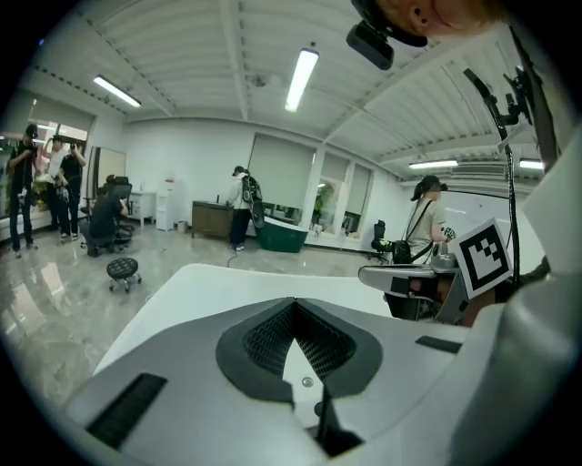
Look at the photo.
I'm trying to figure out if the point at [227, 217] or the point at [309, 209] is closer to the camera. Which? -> The point at [227, 217], I think.
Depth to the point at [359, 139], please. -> Approximately 9.2 ft.
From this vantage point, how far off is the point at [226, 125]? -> 8.6 ft from the camera.
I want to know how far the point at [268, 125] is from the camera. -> Approximately 8.6 ft.
